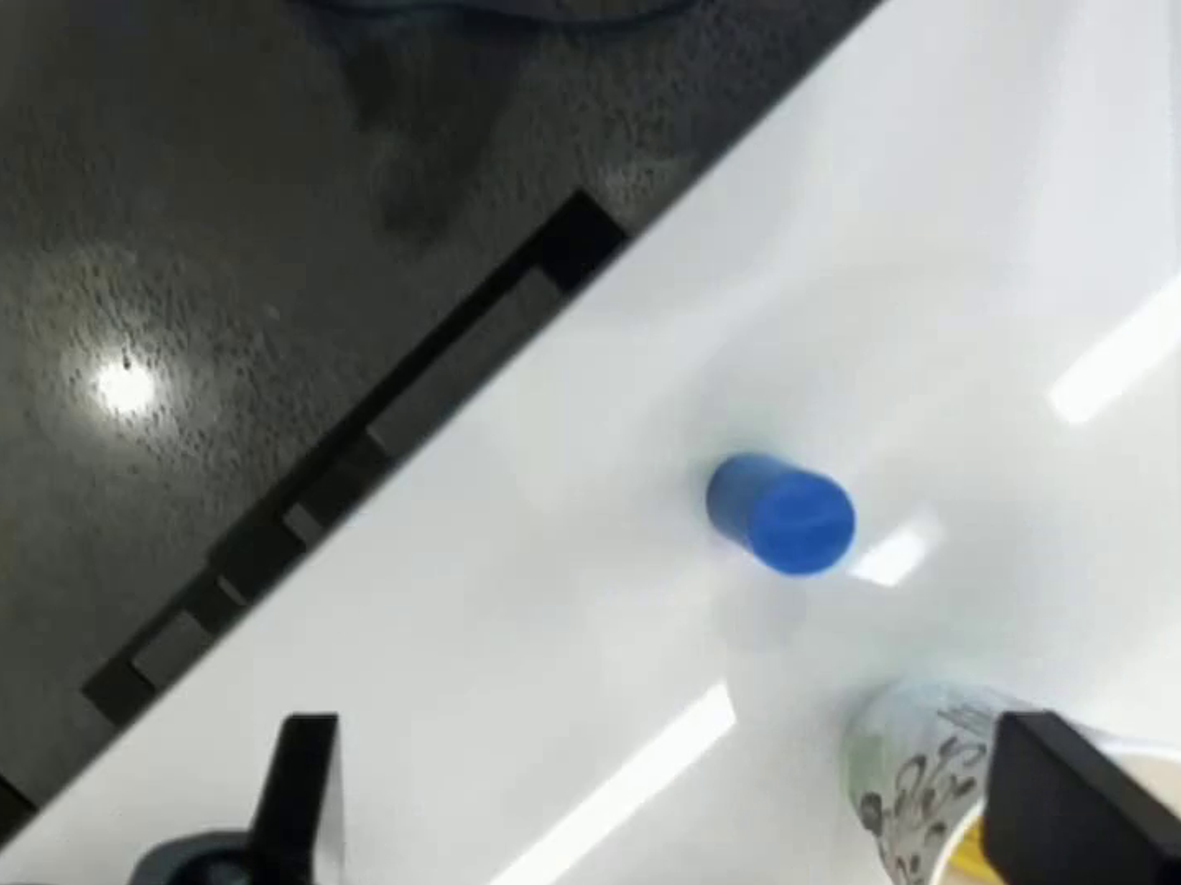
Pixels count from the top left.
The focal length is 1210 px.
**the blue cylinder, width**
28 millimetres

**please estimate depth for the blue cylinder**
330 millimetres

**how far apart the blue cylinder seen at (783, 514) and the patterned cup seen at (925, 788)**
83 millimetres

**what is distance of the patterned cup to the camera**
323 millimetres

